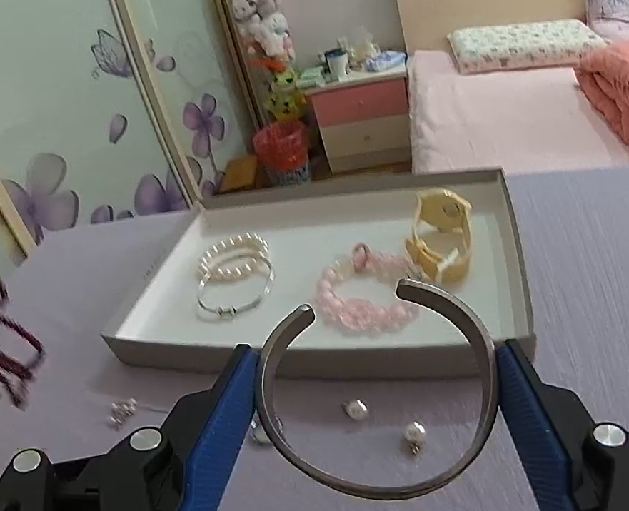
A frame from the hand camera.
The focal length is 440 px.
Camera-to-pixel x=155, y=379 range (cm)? The camera is 32.8cm from pixel x=155, y=379.
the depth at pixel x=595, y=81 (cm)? Around 115.6cm.
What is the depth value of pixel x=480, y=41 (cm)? Somewhere near 159.3cm.
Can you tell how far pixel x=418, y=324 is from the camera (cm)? I'd say 29.9cm.
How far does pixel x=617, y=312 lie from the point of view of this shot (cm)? Looks like 24.9cm.
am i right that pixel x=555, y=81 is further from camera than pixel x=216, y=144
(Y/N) N
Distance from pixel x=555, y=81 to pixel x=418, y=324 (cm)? ~149.2cm
